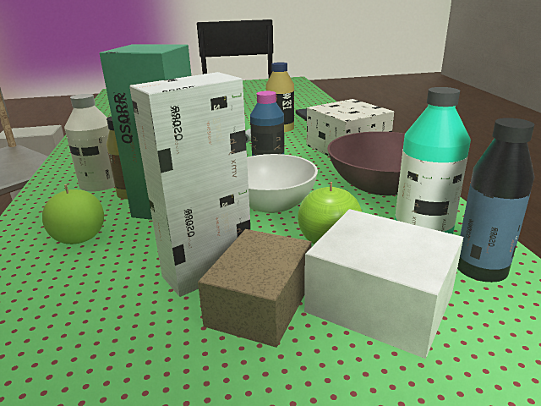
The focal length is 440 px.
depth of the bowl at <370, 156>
Around 66.7 cm.
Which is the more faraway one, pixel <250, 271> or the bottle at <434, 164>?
The bottle at <434, 164>.
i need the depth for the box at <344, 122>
Around 67.1 cm.
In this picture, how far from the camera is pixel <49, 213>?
Around 46.9 cm.
